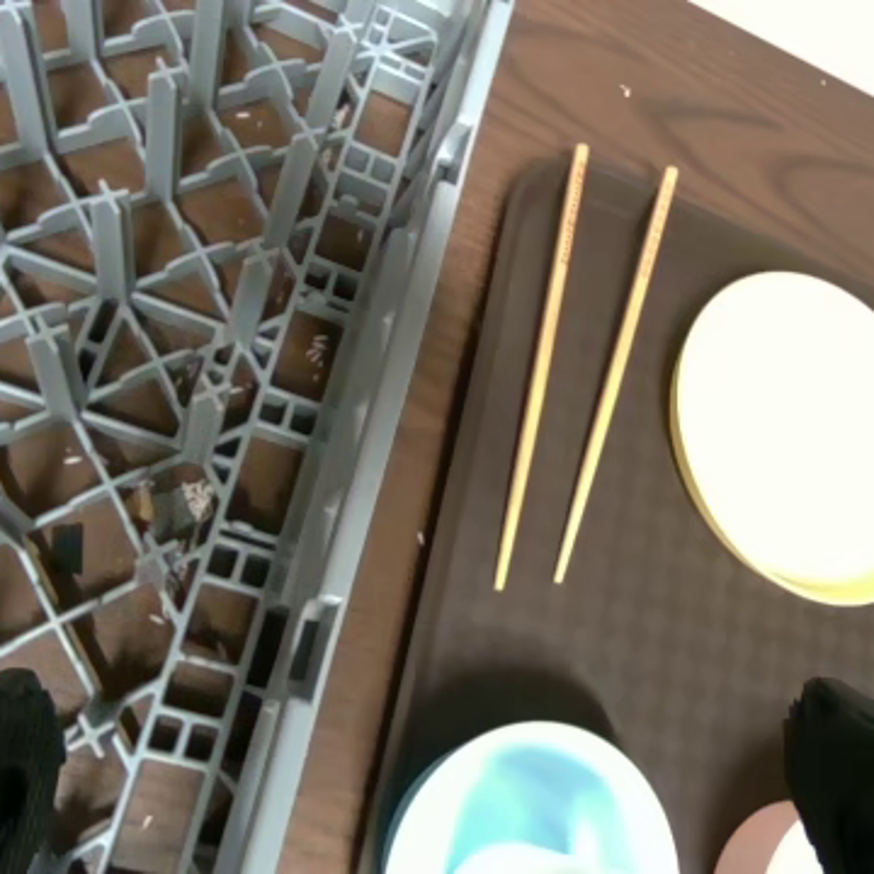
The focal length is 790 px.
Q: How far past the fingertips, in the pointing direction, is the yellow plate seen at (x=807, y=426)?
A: roughly 331 mm
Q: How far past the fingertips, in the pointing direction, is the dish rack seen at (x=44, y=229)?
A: roughly 256 mm
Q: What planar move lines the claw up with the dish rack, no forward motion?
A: left 155 mm and up 7 mm
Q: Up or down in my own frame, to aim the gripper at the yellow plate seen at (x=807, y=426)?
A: down
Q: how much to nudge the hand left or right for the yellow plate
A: right 217 mm
